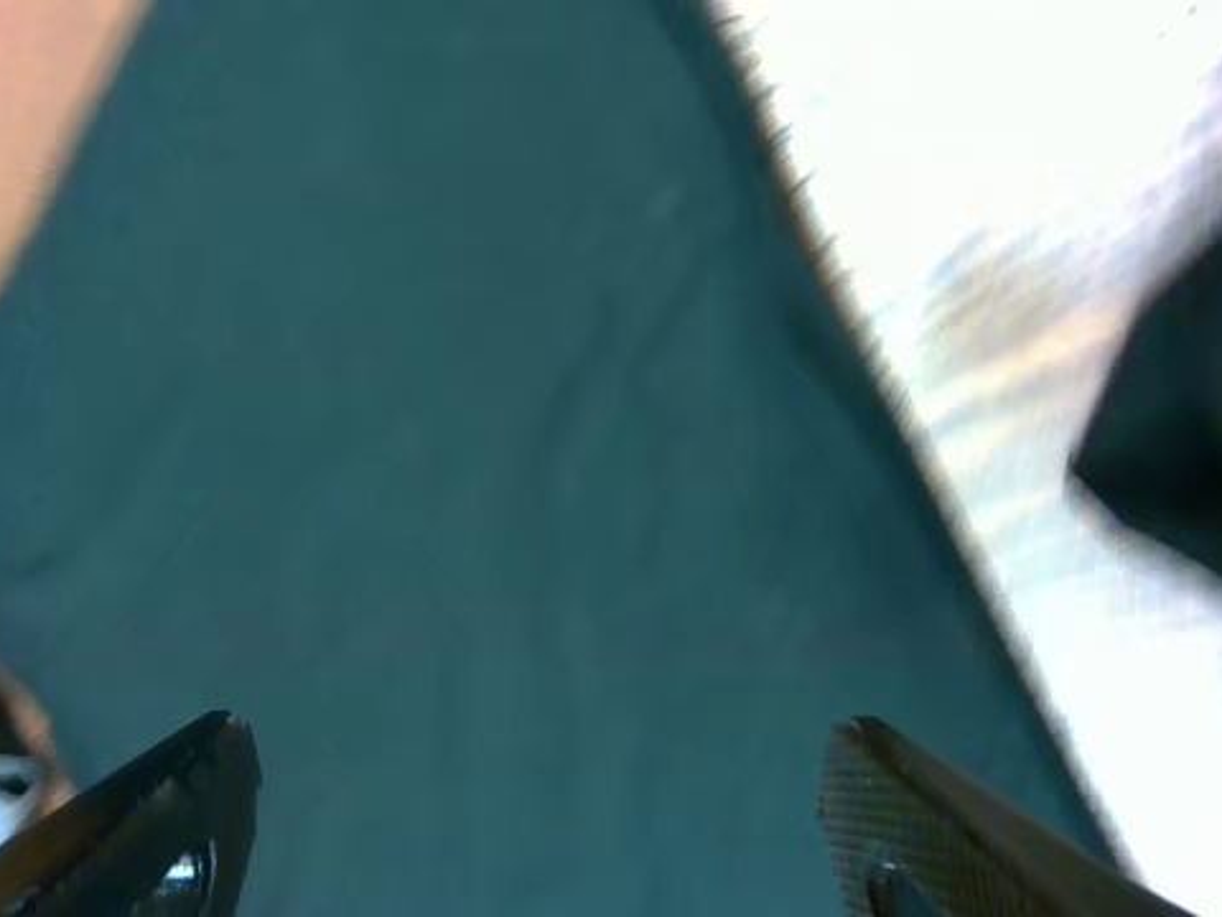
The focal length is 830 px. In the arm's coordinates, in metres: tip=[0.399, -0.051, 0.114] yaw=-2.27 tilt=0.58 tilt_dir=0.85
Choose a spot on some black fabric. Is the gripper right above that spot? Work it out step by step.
Black fabric: at (400, 459)
Going straight down, the gripper lands at: (827, 433)
Gap right in the picture ≈ -0.133 m
Gap up in the picture ≈ -0.042 m
Picture right, in the arm's axes = (cos(yaw), sin(yaw)) = (cos(-2.27), sin(-2.27)) = (-0.644, -0.765)
Picture up, in the arm's axes = (-sin(yaw), cos(yaw)) = (0.765, -0.644)
Move = gap right × picture right + gap up × picture up = -0.133 × (-0.644, -0.765) + (-0.042) × (0.765, -0.644) = (0.054, 0.129) m
Target = tip + move = (0.399, -0.051) + (0.054, 0.129) = (0.453, 0.078) m
Distance to move = √(0.054² + 0.129²) = 0.140 m
Lined up (within 0.02 m)? 0.140 ≥ 0.02, so no
